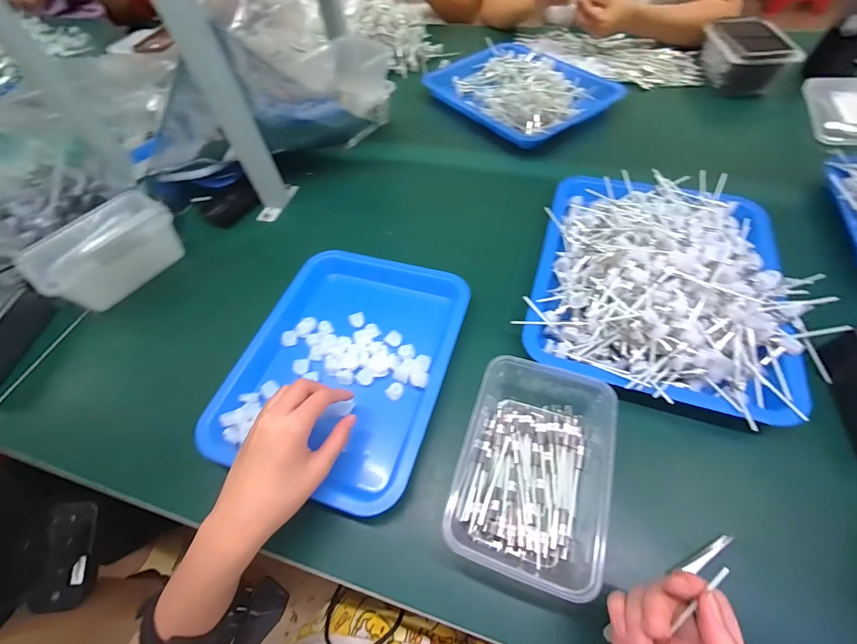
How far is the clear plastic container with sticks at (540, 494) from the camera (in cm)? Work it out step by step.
Edge pixels: (572, 372), (513, 580)
True span ≈ 19.7 cm
Span in the image = √((572 − 513)² + (580 − 372)²) = 216 px
Focal length ≈ 360 px
Distance from the camera = focal length × true span / span in the image = 360 × 19.7 / 216 = 32.8 cm
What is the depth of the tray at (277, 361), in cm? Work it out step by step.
Edge pixels: (397, 262), (314, 501)
True span ≈ 29.1 cm
Span in the image = √((397 − 314)² + (501 − 262)²) = 253 px
Distance from the camera = focal length × true span / span in the image = 360 × 29.1 / 253 = 41.4 cm
